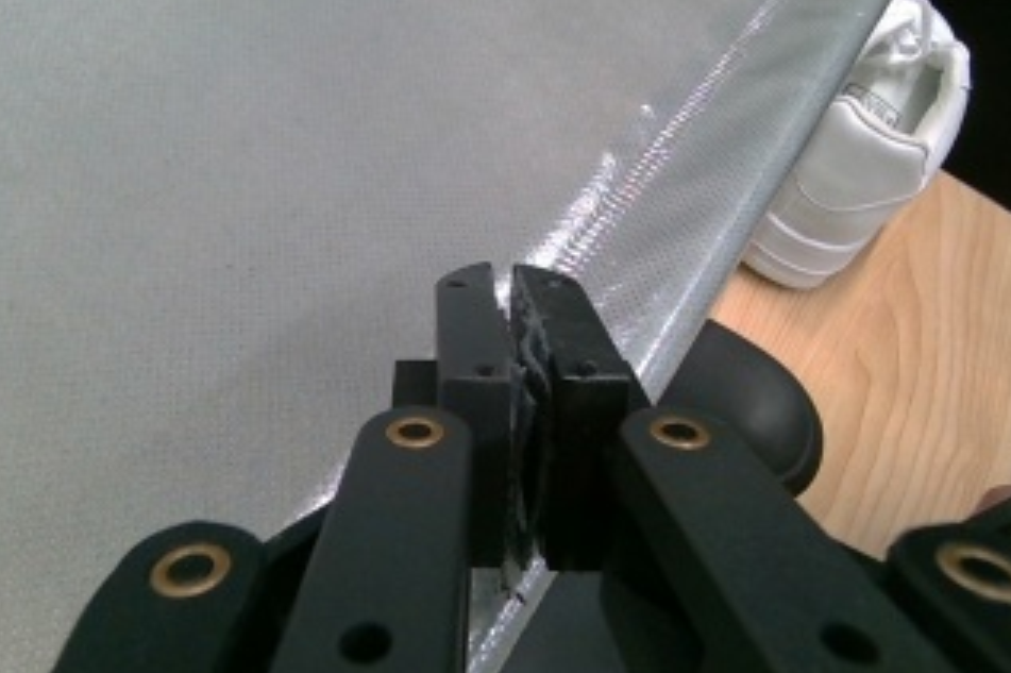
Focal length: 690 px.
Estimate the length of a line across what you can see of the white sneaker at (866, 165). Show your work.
Actual span ≈ 17.8 cm
Opposite edges: (794, 286), (950, 26)
Span in the image = √((950 − 794)² + (286 − 26)²) = 303 px
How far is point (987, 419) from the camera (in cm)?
37.7
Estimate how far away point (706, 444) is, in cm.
7.1
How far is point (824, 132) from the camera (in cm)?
32.5
